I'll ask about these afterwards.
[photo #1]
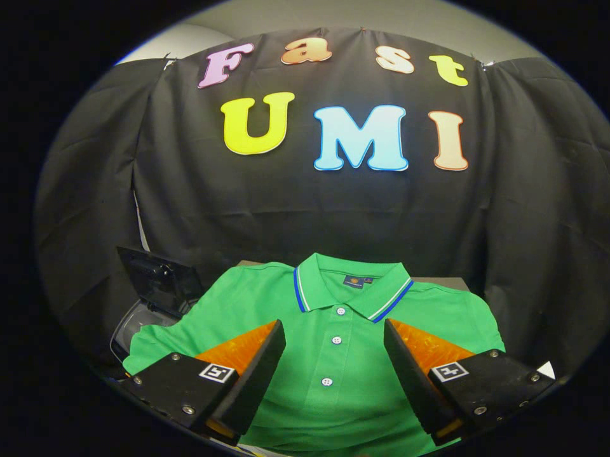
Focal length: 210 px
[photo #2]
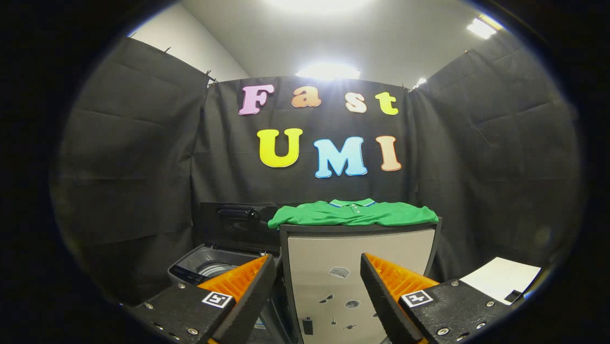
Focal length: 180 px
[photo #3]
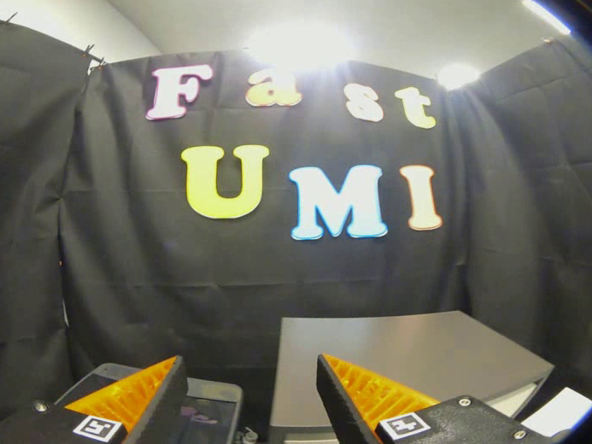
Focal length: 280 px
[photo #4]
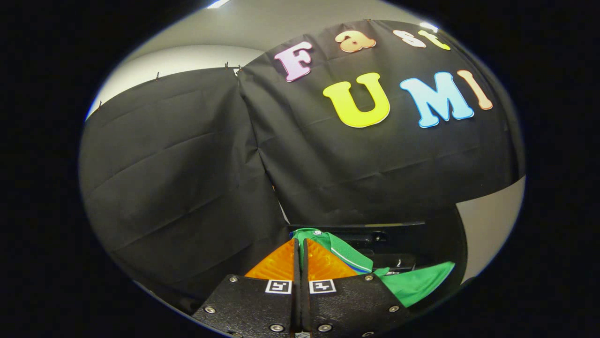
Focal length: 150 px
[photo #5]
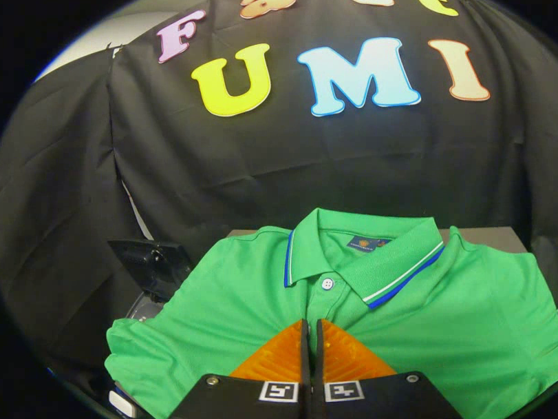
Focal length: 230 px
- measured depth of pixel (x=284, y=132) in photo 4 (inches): 33
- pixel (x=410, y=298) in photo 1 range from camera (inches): 9
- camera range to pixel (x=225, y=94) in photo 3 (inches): 42
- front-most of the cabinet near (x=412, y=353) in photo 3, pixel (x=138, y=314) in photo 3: cabinet near (x=412, y=353) in photo 3
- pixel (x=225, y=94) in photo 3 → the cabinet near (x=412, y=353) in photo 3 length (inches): 48
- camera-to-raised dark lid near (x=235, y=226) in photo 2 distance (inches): 25
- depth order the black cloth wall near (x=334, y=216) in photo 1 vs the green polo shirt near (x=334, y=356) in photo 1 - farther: black cloth wall
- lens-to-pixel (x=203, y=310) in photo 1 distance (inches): 9
